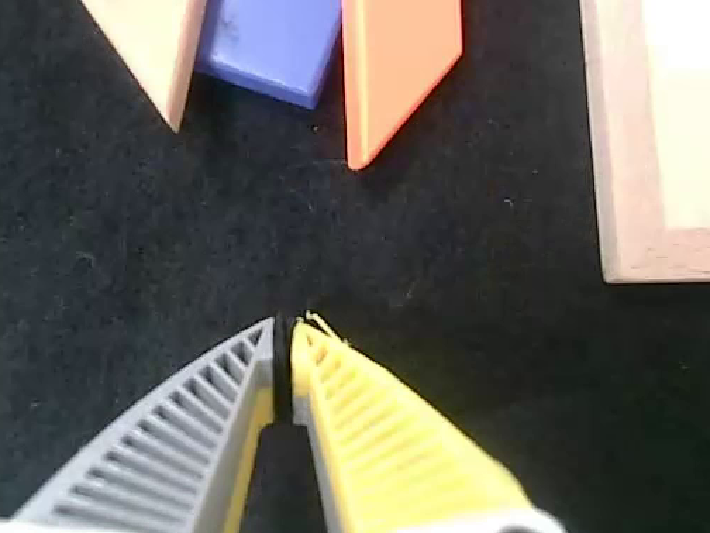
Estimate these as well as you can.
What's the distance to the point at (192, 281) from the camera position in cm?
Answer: about 13.8 cm
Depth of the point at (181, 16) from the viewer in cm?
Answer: about 12.6 cm
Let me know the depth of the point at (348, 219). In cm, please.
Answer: about 13.9 cm
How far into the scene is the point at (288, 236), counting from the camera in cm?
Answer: about 13.9 cm
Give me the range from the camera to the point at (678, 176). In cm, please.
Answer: about 13.8 cm
